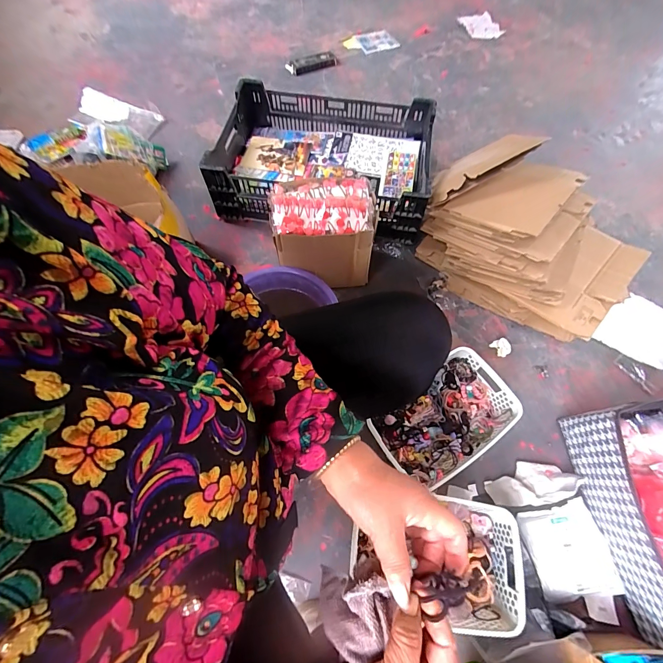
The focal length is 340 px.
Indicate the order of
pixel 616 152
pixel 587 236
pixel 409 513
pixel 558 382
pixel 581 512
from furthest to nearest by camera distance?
pixel 616 152 > pixel 587 236 > pixel 558 382 > pixel 581 512 > pixel 409 513

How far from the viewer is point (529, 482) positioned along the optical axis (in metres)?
0.741

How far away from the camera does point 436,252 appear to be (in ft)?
3.184

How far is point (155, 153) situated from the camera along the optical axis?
45.93 inches

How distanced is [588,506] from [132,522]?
0.866m

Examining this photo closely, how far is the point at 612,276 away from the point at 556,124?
74.7cm

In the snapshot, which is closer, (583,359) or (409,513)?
(409,513)

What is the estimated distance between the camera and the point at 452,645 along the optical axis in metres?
0.252

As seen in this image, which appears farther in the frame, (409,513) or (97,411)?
(409,513)

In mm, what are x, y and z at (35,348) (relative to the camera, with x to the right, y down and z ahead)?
(-135, 8, 156)

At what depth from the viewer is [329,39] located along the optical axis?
1365 mm

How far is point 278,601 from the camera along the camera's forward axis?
0.403 meters

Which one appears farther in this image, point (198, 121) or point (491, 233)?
point (198, 121)

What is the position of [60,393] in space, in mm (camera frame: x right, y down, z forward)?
(-118, 27, 149)

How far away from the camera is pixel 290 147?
3.577 ft

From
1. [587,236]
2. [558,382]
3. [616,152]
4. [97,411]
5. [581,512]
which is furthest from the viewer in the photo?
[616,152]

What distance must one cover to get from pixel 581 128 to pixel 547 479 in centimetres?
128.0

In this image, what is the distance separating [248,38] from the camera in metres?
1.579

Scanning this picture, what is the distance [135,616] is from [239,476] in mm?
87

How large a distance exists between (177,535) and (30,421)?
0.340 ft

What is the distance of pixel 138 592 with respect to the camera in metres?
0.170

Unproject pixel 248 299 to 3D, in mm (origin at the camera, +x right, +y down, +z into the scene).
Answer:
(-82, -31, 336)

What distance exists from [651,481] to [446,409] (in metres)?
0.368
